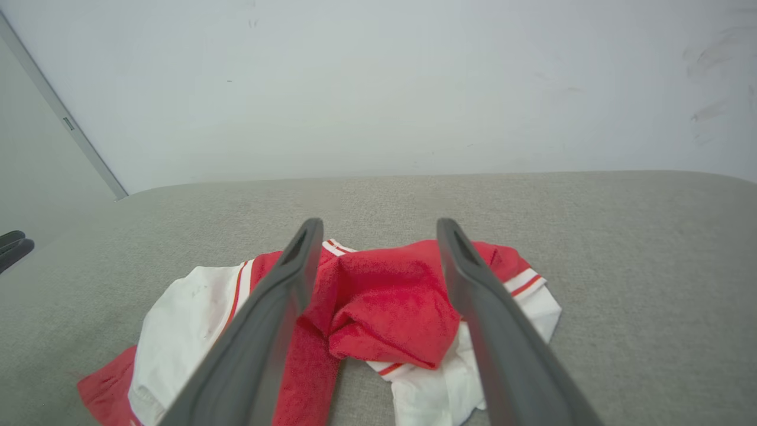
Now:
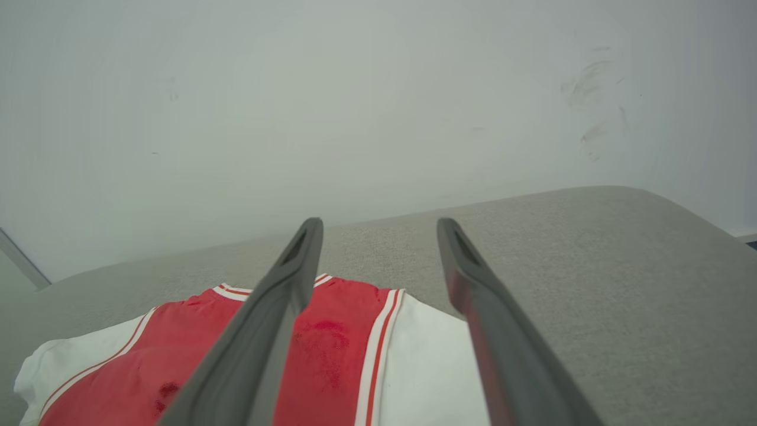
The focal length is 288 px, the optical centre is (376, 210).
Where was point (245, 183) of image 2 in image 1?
[312, 122]
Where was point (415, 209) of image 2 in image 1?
[481, 170]
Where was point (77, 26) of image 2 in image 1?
out of view
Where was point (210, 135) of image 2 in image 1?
[284, 67]
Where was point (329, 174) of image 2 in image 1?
[397, 122]
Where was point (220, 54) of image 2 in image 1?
out of view
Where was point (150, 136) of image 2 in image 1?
[227, 63]
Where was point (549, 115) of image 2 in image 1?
[661, 84]
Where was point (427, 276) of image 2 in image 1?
[503, 236]
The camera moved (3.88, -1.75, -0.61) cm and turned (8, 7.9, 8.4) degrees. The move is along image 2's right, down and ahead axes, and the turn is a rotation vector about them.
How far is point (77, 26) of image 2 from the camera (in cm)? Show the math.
In image 1: out of view, so can't triangulate
Estimated depth ≈ 48.0 cm
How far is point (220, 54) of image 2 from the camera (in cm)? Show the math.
In image 1: out of view, so can't triangulate
Estimated depth ≈ 49.1 cm
